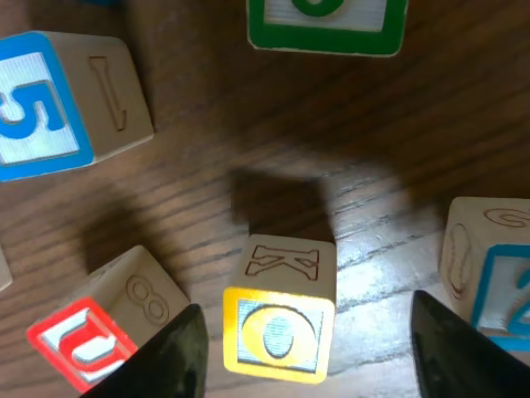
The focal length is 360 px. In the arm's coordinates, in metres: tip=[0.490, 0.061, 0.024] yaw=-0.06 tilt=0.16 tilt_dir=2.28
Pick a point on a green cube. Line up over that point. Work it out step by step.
Green cube: pixel (341, 27)
Going straight down, the gripper lands at: (297, 328)
Gap right in the image ~ 0.009 m
Gap up in the image ~ 0.073 m
Image right, in the arm's axes = (cos(yaw), sin(yaw)) = (cos(-0.06), sin(-0.06)) = (0.998, -0.060)
Image up, in the arm's axes = (-sin(yaw), cos(yaw)) = (0.060, 0.998)
Move = gap right * image right + gap up * image up = 0.009 * (0.998, -0.060) + 0.073 * (0.060, 0.998) = (0.013, 0.072) m
New position = tip + move = (0.490, 0.061) + (0.013, 0.072) = (0.503, 0.133) m
Length of the move = sqrt(0.013**2 + 0.072**2) = 0.073 m
Already lined up (within 0.02 m)? 0.073 >= 0.02, so no
